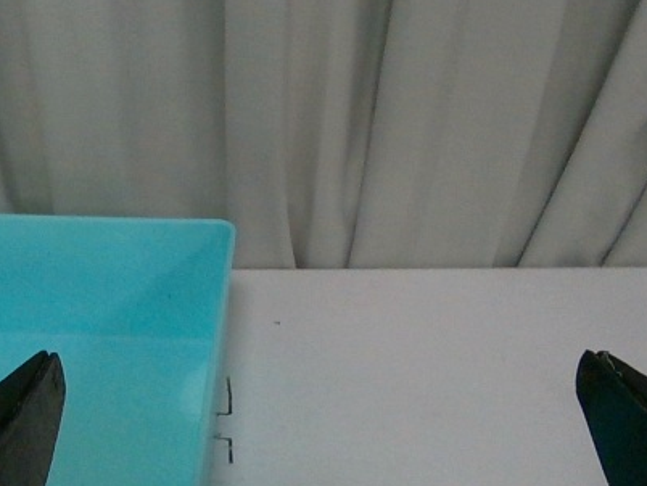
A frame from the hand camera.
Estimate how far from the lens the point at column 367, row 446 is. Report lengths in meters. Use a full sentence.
The point at column 367, row 446 is at a depth of 0.416 m.
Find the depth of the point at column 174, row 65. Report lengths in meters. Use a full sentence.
The point at column 174, row 65 is at a depth of 0.443 m.
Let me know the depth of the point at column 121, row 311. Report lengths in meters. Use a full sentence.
The camera sees the point at column 121, row 311 at a depth of 0.462 m.
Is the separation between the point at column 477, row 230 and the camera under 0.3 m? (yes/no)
No.
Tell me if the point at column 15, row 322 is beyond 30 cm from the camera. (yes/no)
Yes.
